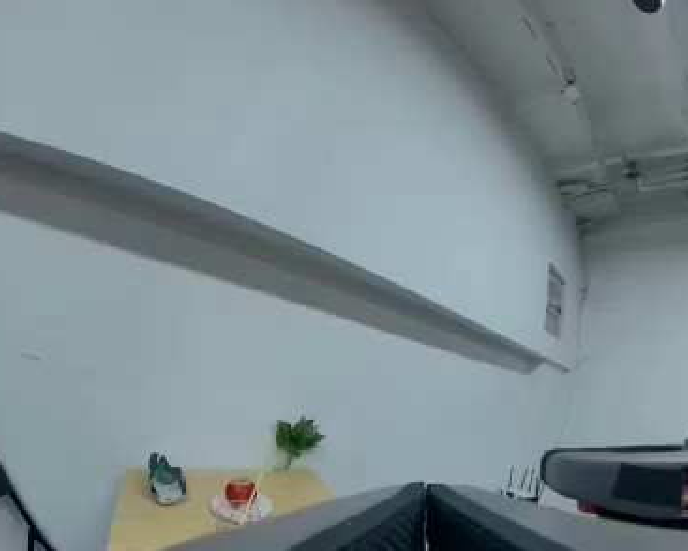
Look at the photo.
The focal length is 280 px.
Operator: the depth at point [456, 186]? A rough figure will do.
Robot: 139 centimeters or so.
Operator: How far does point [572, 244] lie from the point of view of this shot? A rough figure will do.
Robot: Close to 237 centimeters.
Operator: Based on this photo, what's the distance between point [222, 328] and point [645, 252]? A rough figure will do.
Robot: 358 centimeters
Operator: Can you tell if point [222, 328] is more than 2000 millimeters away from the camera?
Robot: No.
